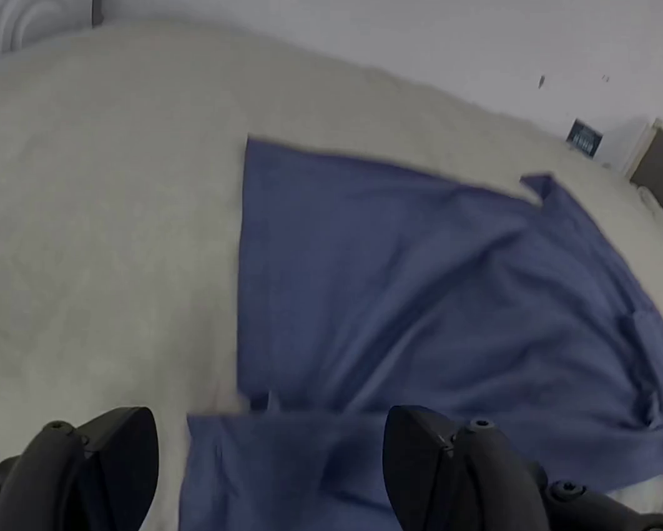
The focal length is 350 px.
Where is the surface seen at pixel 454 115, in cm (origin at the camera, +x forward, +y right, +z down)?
(74.6, 29.4, -33.6)

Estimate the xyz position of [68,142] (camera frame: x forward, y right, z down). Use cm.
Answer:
(27.5, -26.2, -12.6)

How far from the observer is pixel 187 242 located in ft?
0.79

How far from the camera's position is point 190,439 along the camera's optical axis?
0.502 ft

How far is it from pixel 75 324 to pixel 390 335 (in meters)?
0.20

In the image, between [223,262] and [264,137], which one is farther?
[264,137]

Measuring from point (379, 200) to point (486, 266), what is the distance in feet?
0.41

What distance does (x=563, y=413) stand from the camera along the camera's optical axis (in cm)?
23.6

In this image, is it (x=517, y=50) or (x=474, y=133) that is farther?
(x=517, y=50)

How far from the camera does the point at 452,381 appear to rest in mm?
231

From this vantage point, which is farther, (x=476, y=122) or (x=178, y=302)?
(x=476, y=122)

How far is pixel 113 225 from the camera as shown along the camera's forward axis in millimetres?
227

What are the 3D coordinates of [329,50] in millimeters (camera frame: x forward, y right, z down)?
(1038, 18, -710)

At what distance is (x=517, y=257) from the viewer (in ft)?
1.17

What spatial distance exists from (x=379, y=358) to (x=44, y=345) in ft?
0.67

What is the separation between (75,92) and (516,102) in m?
1.34

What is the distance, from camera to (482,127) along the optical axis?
2.499ft

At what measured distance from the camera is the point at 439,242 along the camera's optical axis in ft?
1.08

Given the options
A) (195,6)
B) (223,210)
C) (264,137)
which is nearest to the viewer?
(223,210)

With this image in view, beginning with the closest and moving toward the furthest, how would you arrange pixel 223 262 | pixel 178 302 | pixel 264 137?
pixel 178 302 → pixel 223 262 → pixel 264 137

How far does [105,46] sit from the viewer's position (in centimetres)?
50.6

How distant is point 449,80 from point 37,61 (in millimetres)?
1191
